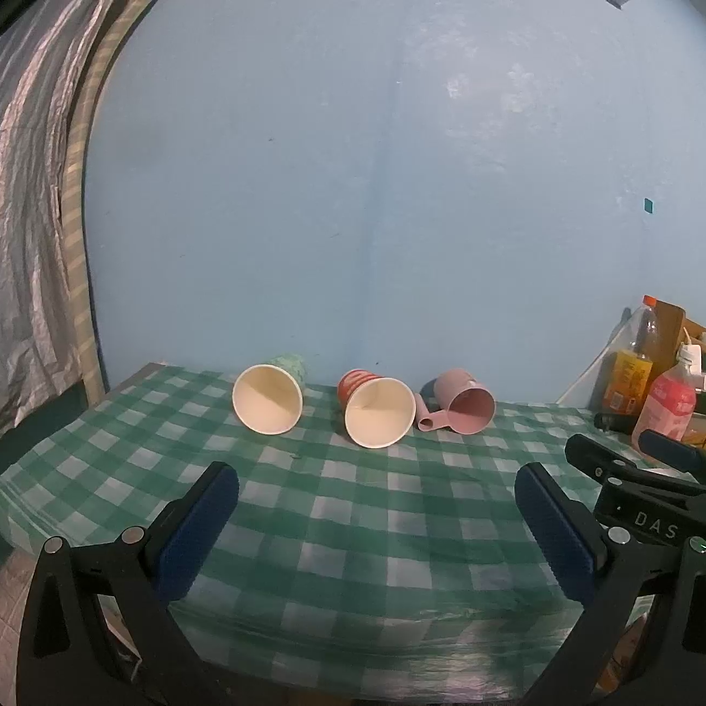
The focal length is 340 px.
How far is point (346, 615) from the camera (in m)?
0.18
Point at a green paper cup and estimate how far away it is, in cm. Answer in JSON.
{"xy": [269, 397], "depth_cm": 41.5}
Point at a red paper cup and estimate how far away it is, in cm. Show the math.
Location: (378, 409)
Edge pixels: (344, 414), (414, 397)
Apparent span = sqrt((414 - 344)^2 + (414 - 397)^2) = 72 px
Actual span ≈ 8.6 cm
Distance = focal length * actual span / apparent span = 340 * 8.6 / 72 = 40.6 cm
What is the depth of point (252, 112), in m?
0.39
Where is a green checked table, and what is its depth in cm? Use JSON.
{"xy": [355, 521], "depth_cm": 27.9}
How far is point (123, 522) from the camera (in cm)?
20.3
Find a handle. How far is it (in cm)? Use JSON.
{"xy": [426, 414], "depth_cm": 46.2}
